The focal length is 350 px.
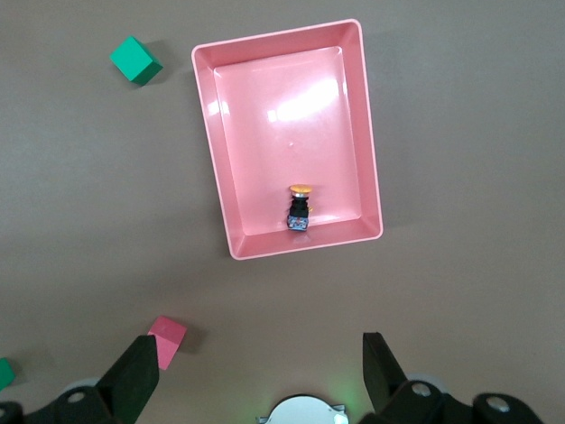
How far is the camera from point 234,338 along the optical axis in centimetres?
69.3

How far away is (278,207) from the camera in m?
0.635

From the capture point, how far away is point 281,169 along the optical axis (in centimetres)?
61.9

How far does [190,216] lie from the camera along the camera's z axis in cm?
63.8

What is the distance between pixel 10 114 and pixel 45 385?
54.2 cm

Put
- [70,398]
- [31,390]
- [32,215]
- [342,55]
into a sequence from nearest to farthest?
[70,398] → [342,55] → [32,215] → [31,390]

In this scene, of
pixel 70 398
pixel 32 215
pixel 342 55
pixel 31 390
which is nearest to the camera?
pixel 70 398

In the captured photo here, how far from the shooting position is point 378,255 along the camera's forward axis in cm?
65.3

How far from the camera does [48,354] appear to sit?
70.2cm

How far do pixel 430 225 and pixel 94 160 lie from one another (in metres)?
0.616

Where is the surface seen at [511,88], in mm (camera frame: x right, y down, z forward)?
(389, -209, 586)

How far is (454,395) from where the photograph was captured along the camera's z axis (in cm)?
72.1

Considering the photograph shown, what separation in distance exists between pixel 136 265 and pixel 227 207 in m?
0.233

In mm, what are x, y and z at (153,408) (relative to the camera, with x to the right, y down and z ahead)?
(-271, 414, 730)

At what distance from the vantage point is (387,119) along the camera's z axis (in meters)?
0.599

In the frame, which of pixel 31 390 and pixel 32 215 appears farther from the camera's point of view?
pixel 31 390

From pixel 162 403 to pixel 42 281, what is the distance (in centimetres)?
34.6

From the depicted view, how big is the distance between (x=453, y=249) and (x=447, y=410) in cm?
61.5

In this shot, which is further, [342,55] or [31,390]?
[31,390]

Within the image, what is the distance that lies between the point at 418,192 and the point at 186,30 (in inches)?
19.05

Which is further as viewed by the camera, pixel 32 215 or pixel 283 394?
pixel 283 394

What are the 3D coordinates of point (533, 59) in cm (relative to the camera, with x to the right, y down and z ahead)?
(42.0, -25.4, 57.6)

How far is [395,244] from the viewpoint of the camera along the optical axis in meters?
0.648
